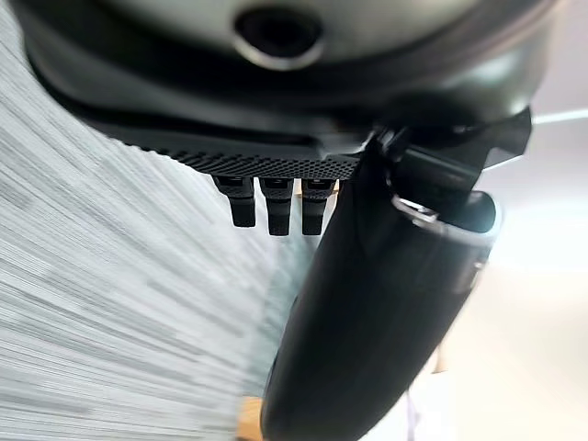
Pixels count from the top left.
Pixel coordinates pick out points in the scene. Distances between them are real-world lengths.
Measure the straight-line distance from the spot at (132, 232) to the spot at (84, 292).
19.5 centimeters.
What's the camera depth reading for the spot at (74, 322)?
69.8 centimeters.
how far away is the spot at (140, 346) from the camera in this shot
84.9 centimeters.
I'd like the distance from the camera to the spot at (51, 355).
64.3 centimeters.
Looking at this photo, what's the depth of the spot at (265, 128)?
6.2 centimeters.
Does the camera see the spot at (491, 165) at a greater distance than the spot at (132, 232)?
No.
In this photo, does the spot at (84, 292) lie less than 170 centimeters from the point the shot was taken from?
Yes.
